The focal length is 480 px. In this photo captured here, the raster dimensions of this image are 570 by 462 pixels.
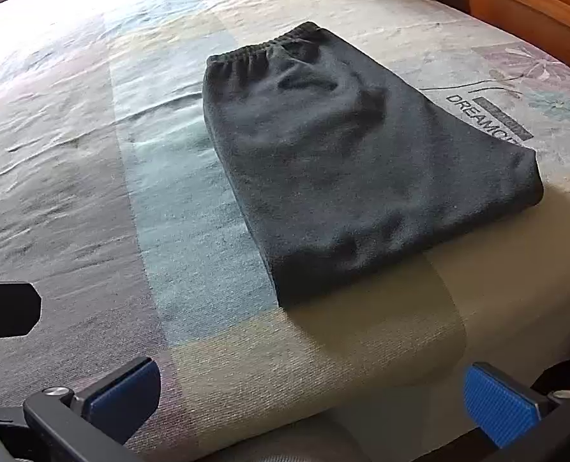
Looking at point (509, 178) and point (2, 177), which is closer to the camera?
point (509, 178)

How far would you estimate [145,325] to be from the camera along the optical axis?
0.975 feet

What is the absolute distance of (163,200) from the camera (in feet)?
1.257

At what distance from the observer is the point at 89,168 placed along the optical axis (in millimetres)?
433

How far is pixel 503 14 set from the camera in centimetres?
55.3

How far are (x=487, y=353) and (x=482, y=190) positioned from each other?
109 mm

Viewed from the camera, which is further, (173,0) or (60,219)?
(173,0)

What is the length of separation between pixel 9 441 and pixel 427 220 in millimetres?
266

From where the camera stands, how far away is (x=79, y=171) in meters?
0.433

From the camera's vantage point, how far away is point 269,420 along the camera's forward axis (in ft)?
0.823

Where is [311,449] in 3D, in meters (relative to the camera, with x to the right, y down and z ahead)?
(0.014, 0.122, 0.246)

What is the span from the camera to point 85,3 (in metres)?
0.932

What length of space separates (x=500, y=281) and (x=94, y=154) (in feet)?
1.270

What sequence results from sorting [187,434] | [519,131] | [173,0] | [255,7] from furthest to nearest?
[173,0] > [255,7] > [519,131] > [187,434]

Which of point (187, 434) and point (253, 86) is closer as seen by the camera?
point (187, 434)

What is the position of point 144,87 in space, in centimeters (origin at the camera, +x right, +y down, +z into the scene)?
(-17.1, -17.4, 53.9)

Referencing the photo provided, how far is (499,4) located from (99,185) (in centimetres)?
55.4

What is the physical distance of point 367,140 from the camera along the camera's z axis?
0.363 metres

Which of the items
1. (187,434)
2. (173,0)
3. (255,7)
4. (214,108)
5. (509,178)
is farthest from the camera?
(173,0)

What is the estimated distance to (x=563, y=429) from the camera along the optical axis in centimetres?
6.9

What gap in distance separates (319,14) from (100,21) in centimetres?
43.0

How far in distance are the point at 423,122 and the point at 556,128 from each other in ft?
0.453

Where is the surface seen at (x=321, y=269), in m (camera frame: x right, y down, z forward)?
(0.021, 0.023, 0.281)
